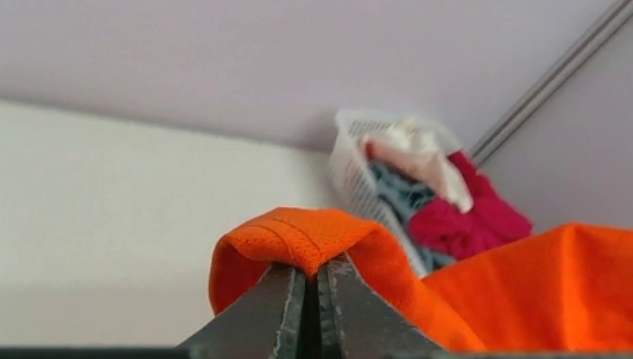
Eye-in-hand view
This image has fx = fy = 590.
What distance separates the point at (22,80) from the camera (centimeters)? 71 centimeters
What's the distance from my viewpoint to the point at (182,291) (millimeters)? 655 millimeters
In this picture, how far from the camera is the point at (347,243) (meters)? 0.14 meters
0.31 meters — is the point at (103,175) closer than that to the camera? No
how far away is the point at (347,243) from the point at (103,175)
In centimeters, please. 63 centimeters
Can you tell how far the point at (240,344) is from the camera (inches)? 3 inches
